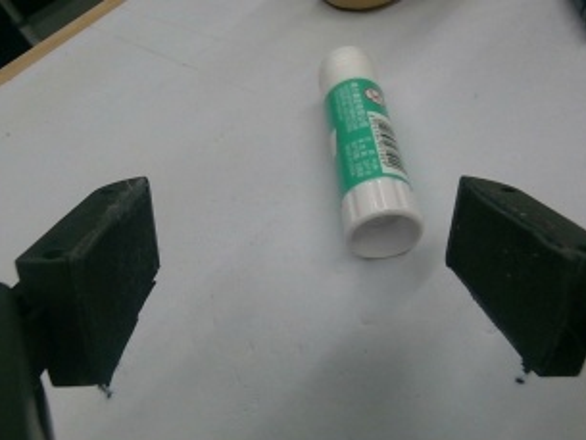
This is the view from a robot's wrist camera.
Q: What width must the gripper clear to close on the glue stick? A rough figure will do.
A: 0.02 meters.
